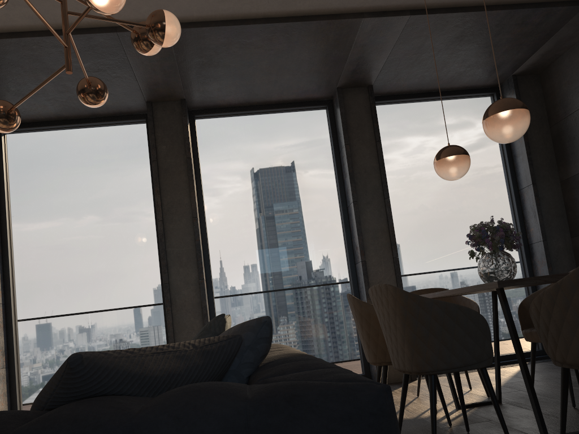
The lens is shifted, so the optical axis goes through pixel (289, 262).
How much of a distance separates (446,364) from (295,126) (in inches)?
144

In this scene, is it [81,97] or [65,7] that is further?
[81,97]

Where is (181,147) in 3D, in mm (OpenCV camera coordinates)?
(-1058, -1136, 4905)

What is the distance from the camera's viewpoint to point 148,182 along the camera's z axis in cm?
510

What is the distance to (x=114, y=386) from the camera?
3.50 ft

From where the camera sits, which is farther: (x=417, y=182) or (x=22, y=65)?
(x=417, y=182)

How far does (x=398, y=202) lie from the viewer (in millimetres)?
5327

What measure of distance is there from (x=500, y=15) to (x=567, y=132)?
1568 millimetres

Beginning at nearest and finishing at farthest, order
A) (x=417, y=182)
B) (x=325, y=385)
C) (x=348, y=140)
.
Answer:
1. (x=325, y=385)
2. (x=348, y=140)
3. (x=417, y=182)

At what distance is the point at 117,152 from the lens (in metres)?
5.11

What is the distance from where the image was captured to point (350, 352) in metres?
5.07

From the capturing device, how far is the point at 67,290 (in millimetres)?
4887

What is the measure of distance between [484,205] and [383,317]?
3.45 metres

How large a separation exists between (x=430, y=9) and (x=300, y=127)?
1.76 meters

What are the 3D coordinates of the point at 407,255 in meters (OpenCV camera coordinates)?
(1.25, -0.08, 5.26)

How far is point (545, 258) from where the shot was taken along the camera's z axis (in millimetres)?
5087

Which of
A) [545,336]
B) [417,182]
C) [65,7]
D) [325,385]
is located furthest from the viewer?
[417,182]

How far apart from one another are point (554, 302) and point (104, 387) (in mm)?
1698

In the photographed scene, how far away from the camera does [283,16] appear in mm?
3883

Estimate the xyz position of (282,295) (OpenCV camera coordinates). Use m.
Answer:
(-0.07, 0.33, 5.08)

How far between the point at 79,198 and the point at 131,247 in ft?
2.37

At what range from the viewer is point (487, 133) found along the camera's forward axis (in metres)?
2.70

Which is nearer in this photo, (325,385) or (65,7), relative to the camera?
(325,385)
